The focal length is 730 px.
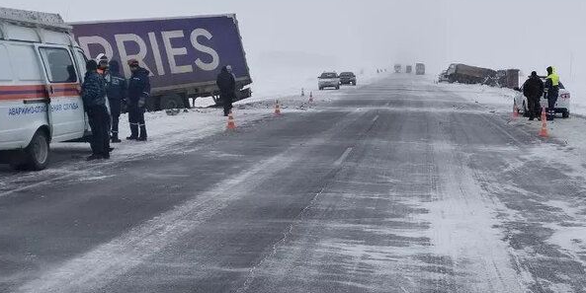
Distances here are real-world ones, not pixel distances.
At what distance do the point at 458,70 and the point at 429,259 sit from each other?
208ft

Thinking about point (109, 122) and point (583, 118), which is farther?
point (583, 118)

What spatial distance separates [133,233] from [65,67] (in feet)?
23.2

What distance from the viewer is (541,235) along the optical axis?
770 centimetres

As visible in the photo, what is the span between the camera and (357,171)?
12.6 metres

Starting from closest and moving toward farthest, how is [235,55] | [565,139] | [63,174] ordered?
[63,174] → [565,139] → [235,55]

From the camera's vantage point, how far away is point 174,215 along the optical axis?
29.6 ft

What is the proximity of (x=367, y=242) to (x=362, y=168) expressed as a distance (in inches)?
216

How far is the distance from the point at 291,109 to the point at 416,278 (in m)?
24.5

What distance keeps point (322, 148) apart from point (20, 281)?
10150mm

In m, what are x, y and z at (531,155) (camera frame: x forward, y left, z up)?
(14.82, -4.99, -0.18)

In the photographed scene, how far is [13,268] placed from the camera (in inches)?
265

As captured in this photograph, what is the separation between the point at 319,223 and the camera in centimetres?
841

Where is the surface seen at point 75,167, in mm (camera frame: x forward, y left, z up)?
(13436, 3848, -378)

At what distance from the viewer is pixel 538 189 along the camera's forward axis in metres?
10.7

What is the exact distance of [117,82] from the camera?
1685 cm

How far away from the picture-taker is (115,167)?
44.1 ft

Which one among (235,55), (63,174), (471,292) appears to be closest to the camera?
(471,292)

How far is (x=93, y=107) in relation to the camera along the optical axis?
1409cm

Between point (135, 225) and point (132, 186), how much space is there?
2799 mm

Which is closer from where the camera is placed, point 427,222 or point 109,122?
point 427,222

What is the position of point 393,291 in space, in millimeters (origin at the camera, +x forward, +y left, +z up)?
(5824, -818, -1182)

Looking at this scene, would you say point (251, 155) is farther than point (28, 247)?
Yes
